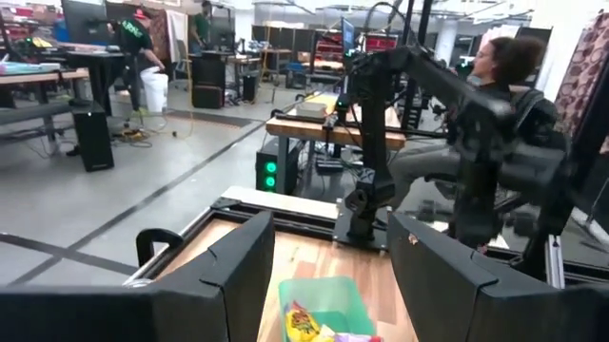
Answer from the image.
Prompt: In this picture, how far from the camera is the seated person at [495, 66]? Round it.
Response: Roughly 177 cm from the viewpoint.

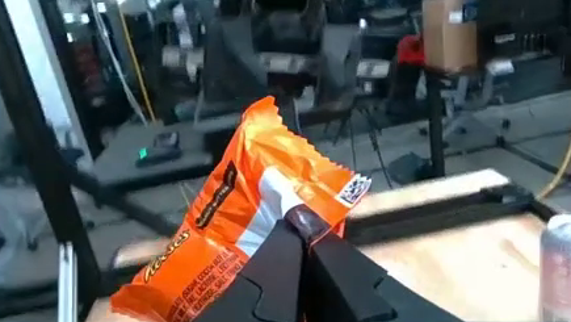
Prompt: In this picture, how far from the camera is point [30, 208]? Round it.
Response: Roughly 291 cm from the viewpoint.

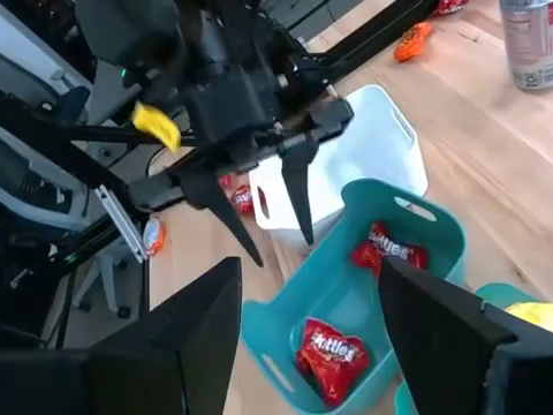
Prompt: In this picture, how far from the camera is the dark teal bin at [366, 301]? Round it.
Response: Roughly 39 cm from the viewpoint.

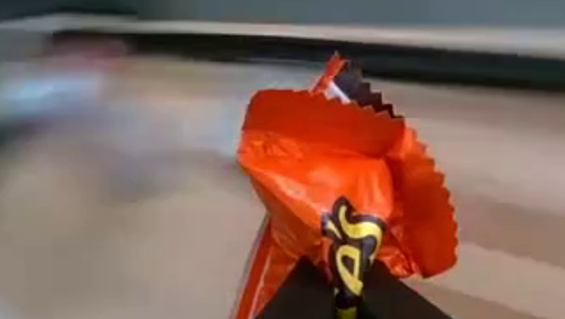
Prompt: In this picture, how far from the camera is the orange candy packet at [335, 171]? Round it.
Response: Roughly 10 cm from the viewpoint.

